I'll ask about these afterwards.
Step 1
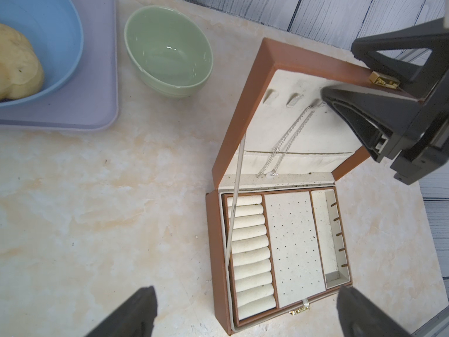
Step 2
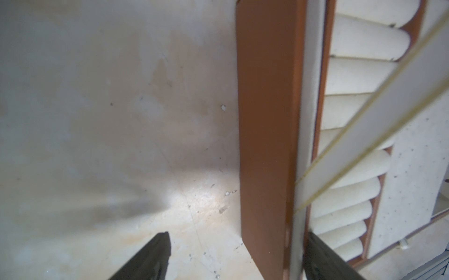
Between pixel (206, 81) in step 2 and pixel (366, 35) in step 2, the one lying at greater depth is pixel (206, 81) in step 2.
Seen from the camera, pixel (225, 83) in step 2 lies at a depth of 10cm.
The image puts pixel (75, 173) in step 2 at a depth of 9cm.
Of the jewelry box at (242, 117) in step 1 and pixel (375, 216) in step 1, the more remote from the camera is pixel (375, 216) in step 1.
